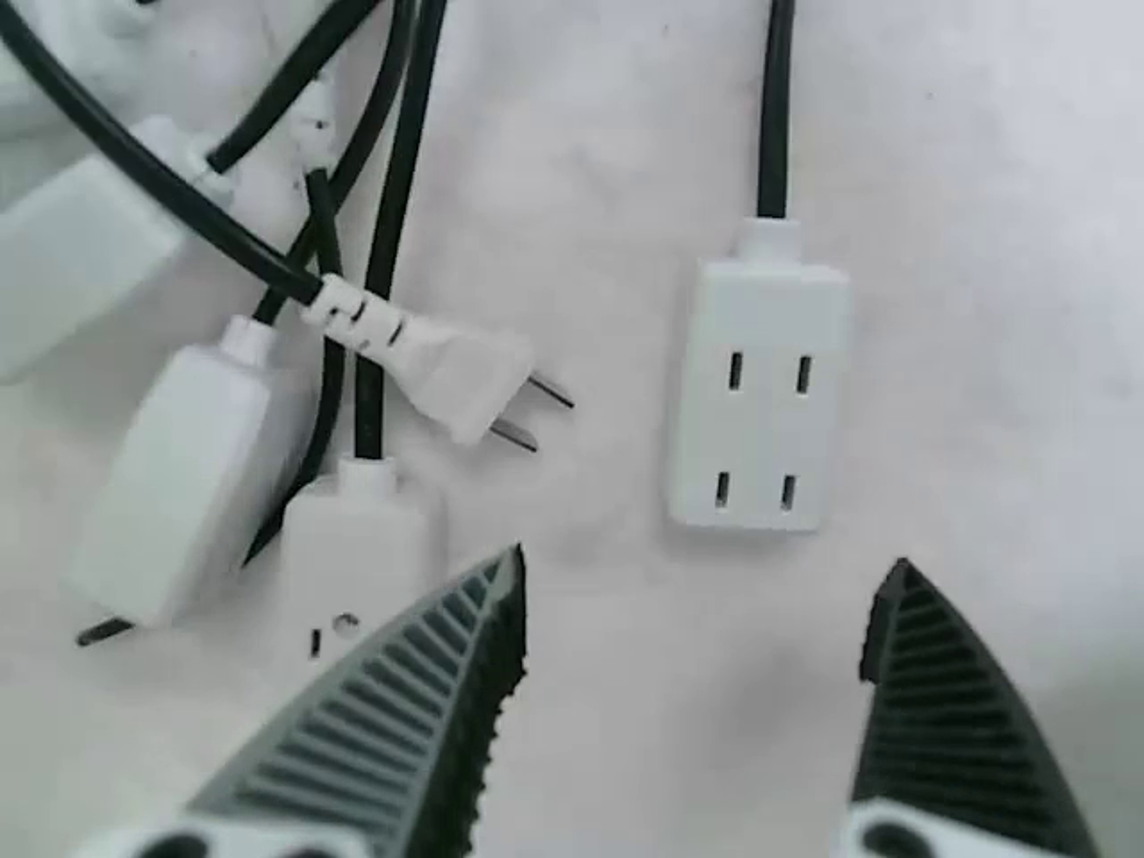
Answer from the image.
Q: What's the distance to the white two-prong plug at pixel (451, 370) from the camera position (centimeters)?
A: 14.8 centimeters or so.
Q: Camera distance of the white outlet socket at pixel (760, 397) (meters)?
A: About 0.153 meters.
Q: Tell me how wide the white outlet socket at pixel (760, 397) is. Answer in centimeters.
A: About 3.0 centimeters across.
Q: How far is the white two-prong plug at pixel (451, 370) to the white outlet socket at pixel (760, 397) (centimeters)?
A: 5.8 centimeters or so.
